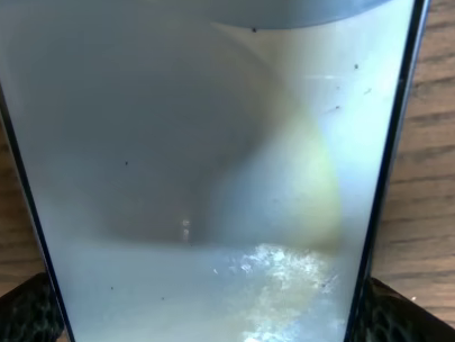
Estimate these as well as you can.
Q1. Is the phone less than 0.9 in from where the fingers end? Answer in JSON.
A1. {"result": false}

